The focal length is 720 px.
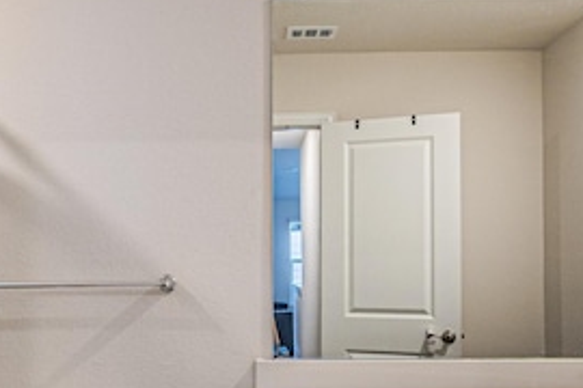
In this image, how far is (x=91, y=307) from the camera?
6.47ft

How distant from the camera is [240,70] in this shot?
81.1 inches

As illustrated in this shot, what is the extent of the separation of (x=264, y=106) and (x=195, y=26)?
30 cm

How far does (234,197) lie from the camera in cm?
203

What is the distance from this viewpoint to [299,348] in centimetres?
200

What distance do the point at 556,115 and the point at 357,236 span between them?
2.11 ft

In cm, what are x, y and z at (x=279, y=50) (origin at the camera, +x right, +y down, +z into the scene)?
(-4, -40, 207)

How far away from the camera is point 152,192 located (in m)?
2.01

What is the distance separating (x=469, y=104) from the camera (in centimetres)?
209

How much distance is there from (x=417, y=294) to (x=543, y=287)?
1.14 feet

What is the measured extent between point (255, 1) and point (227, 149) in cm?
42

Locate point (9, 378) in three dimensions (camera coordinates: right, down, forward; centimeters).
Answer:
(-79, 52, 193)

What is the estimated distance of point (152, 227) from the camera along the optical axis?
200 cm

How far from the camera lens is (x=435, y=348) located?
2.01 meters

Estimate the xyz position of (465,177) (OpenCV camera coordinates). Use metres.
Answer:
(0.48, -0.04, 2.07)

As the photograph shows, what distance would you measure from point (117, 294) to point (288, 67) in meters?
0.80

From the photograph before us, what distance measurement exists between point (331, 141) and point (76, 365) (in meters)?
0.95

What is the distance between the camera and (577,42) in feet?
6.92
